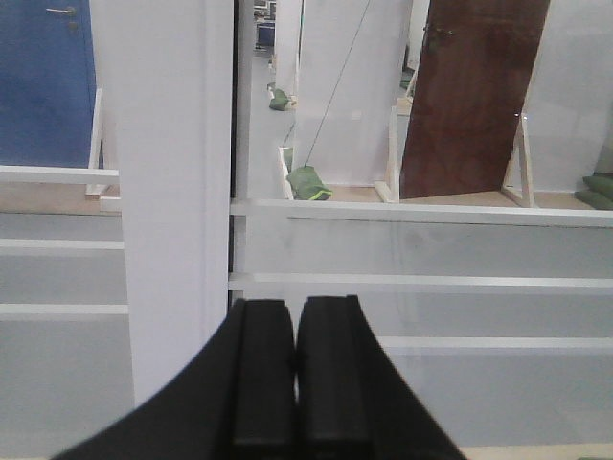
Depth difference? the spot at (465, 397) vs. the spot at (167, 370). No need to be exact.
11 centimetres
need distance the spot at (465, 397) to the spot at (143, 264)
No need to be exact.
36 centimetres
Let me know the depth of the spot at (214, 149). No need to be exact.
33 centimetres
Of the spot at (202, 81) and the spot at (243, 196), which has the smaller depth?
the spot at (202, 81)
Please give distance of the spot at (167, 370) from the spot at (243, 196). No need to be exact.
16 centimetres
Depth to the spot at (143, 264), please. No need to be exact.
36 centimetres
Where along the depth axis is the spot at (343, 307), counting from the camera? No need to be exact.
11 centimetres
